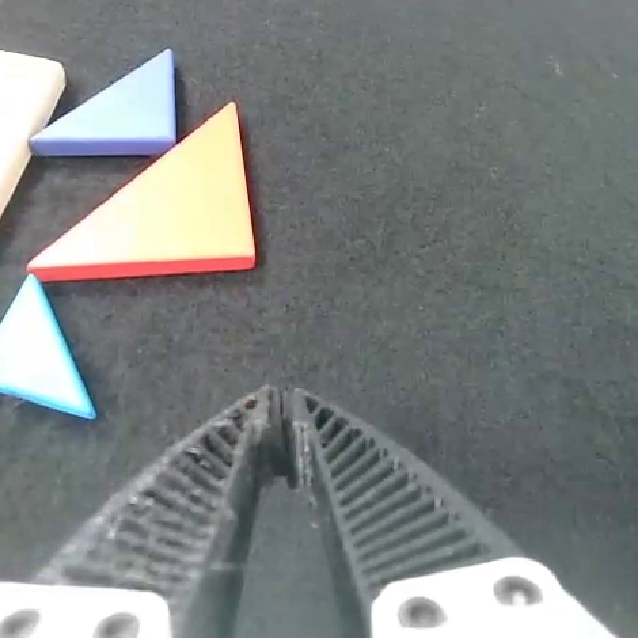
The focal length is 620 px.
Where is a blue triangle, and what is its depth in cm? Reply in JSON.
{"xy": [128, 121], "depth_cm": 20.9}
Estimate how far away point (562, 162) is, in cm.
23.4
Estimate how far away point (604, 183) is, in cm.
23.2
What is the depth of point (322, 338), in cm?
19.1
